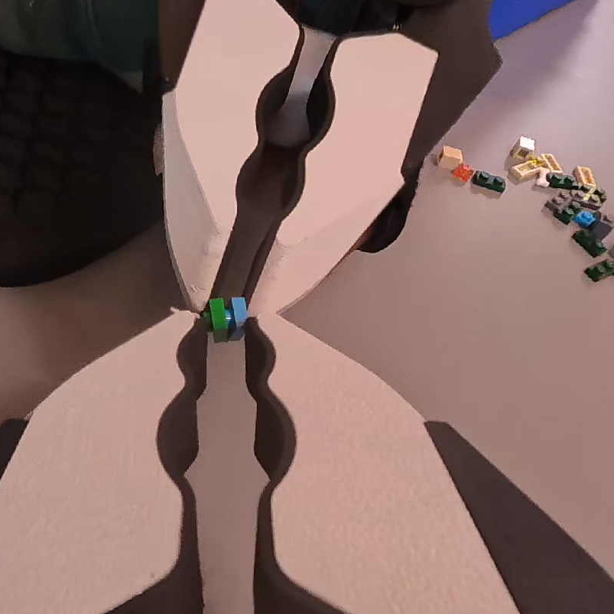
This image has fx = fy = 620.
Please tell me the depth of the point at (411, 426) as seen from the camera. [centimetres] 9.6 cm
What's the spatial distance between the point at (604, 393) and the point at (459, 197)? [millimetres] 119 mm
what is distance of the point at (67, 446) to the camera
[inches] 3.3 in
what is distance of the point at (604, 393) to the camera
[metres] 0.278 m
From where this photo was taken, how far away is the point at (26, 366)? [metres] 0.204 m
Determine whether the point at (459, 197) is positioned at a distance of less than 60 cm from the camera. Yes
